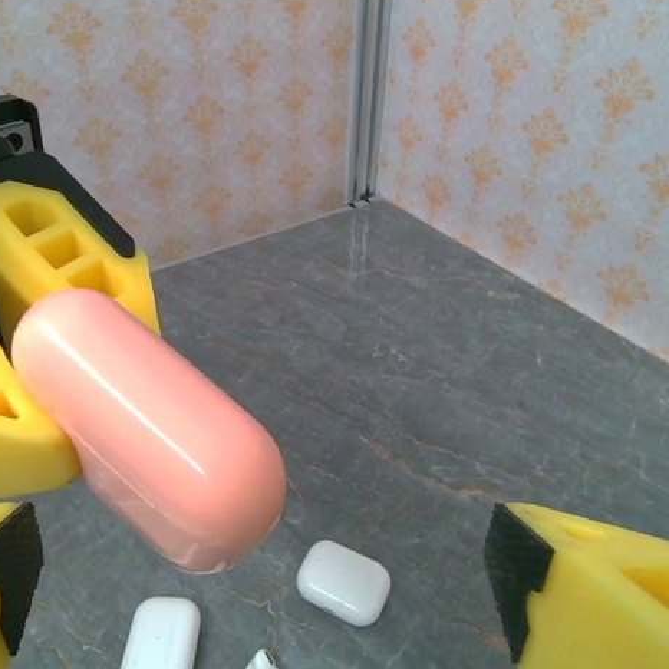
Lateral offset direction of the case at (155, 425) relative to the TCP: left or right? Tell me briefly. Relative to the gripper, the case at (155, 425) is on the left.
